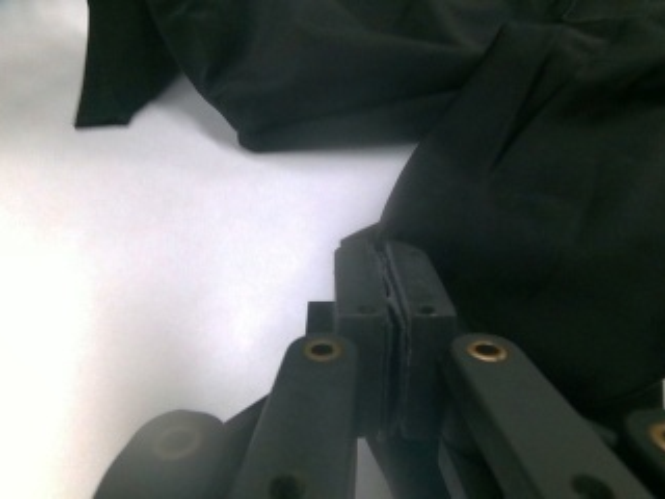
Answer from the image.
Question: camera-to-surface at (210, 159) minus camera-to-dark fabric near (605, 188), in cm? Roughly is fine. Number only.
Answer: 6

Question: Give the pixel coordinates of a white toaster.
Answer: white toaster not found

